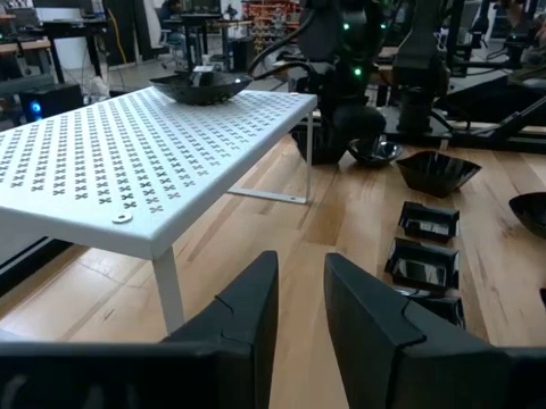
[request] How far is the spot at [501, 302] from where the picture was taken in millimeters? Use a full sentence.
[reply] The scene depth at the spot at [501, 302] is 314 mm.
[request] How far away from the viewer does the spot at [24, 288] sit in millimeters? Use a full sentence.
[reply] The spot at [24, 288] is at a depth of 341 mm.
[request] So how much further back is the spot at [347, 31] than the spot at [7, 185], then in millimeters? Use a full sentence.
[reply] The offset in depth of the spot at [347, 31] relative to the spot at [7, 185] is 226 mm.
